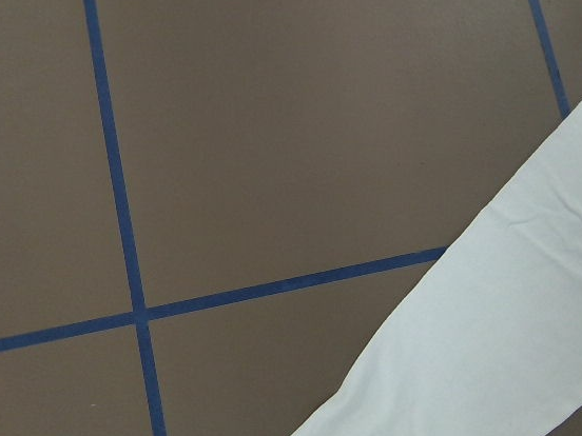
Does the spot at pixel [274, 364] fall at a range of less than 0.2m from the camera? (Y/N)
N
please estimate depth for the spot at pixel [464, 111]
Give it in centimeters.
43.7cm
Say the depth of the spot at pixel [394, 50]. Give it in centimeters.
43.9cm
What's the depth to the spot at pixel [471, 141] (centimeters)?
43.3cm
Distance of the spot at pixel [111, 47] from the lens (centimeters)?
41.9cm
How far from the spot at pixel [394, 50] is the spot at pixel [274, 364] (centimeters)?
29.3cm
